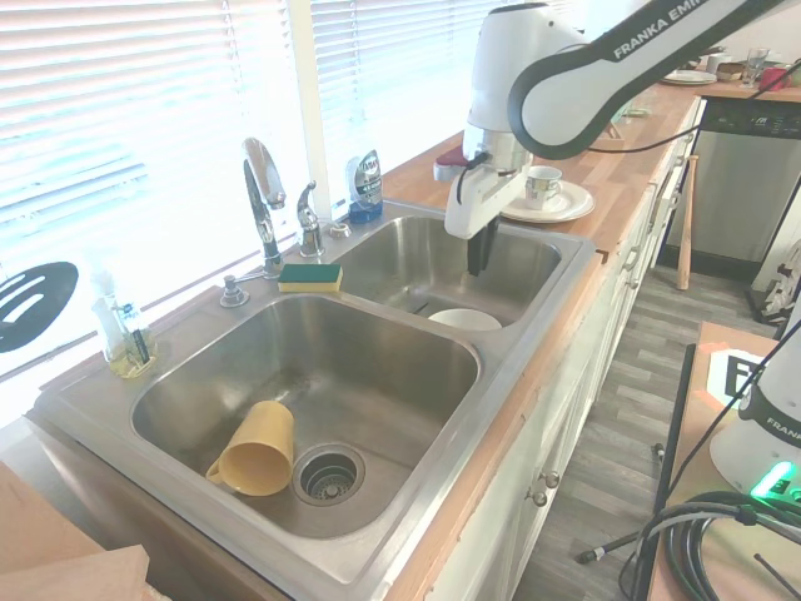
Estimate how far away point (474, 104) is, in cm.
61.0
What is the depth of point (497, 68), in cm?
56.6
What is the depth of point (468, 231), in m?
0.624
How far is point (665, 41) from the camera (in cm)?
43.2
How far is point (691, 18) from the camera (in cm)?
41.9
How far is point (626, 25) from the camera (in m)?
0.439
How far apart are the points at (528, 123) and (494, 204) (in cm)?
18.0
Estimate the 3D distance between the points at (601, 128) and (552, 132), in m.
0.046
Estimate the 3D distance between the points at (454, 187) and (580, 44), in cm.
20.4
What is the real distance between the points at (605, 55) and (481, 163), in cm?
19.3
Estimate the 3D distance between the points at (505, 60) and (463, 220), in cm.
18.6
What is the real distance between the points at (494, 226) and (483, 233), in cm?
4.2
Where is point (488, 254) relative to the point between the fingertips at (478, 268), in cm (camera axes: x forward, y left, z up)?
-0.7, -1.4, 2.1
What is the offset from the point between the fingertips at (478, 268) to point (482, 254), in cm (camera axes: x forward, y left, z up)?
-4.2, 0.1, 1.7
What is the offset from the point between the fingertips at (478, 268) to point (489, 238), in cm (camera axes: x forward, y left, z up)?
-2.1, -1.3, 4.4
